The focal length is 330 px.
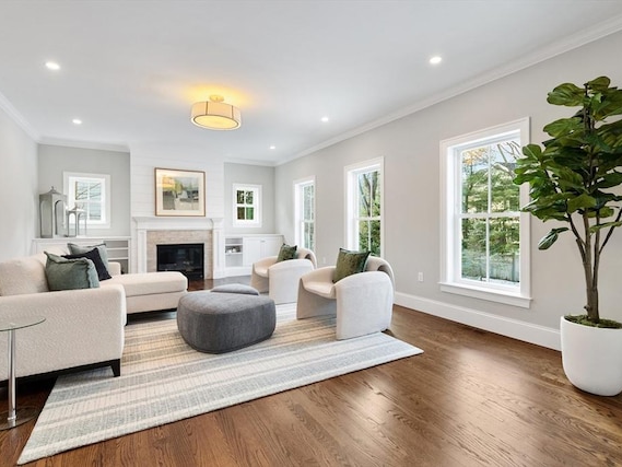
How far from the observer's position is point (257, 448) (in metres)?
1.65

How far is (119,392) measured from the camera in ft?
7.11

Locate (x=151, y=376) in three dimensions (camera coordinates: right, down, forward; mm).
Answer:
(-1178, 1057, 2400)

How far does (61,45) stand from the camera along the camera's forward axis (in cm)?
289

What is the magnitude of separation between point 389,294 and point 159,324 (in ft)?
8.54

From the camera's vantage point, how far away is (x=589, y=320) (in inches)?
90.0

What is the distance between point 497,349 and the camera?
3011 millimetres

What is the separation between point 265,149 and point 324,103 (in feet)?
9.13

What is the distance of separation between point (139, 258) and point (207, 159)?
244 centimetres

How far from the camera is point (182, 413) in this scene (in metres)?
1.93

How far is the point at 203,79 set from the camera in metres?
3.58

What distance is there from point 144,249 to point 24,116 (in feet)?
8.99

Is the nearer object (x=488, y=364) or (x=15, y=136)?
(x=488, y=364)

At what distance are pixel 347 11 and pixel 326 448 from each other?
289 cm

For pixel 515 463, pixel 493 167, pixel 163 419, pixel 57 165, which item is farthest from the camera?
pixel 57 165

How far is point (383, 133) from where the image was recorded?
4.89 metres

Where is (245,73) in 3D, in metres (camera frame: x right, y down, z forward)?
(-0.70, -1.70, 3.46)

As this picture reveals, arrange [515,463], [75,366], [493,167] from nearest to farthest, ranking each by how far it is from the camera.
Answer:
[515,463] < [75,366] < [493,167]

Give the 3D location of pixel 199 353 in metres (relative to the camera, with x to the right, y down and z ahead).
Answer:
(-0.97, 1.05, 2.84)

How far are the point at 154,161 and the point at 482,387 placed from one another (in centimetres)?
650

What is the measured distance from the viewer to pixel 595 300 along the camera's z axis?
2.28 meters

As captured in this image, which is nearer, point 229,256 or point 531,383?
point 531,383
